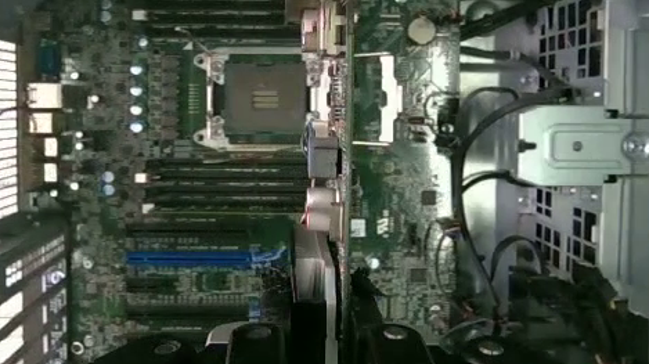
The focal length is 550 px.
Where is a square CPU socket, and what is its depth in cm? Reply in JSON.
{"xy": [263, 94], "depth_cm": 39.5}
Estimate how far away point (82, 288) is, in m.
0.400
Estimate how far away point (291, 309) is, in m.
0.125
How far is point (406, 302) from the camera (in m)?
0.404
